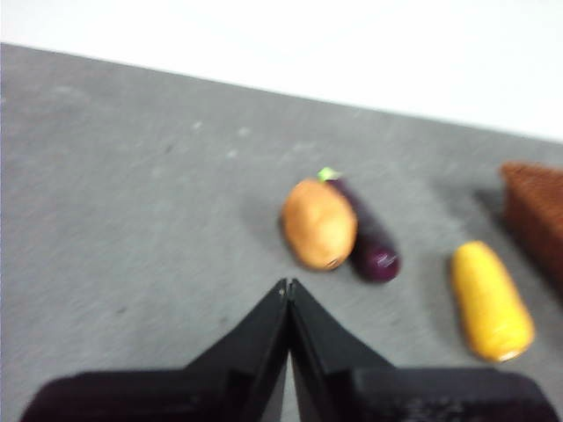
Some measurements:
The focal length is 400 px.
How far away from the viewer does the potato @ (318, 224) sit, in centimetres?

34.8

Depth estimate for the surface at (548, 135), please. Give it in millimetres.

853

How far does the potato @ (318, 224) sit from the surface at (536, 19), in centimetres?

63.7

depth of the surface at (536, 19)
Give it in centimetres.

69.6

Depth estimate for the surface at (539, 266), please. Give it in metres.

0.459

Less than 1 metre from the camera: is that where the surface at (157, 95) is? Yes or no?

yes

